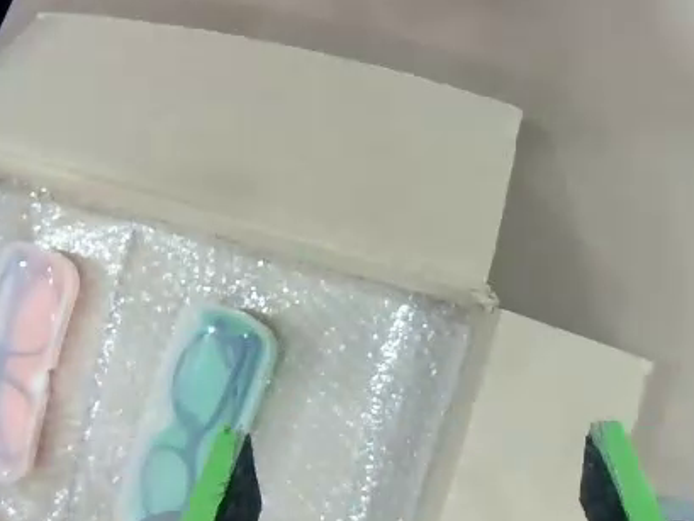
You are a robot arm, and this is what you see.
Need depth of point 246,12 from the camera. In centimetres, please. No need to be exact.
That's 38 cm.
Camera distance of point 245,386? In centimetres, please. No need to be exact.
I'd say 35 cm.
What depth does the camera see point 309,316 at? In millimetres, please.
368 mm.
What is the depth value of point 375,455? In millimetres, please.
It's roughly 355 mm from the lens.
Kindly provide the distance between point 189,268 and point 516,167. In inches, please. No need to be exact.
Just about 8 in.
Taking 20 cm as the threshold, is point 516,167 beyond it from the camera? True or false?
True
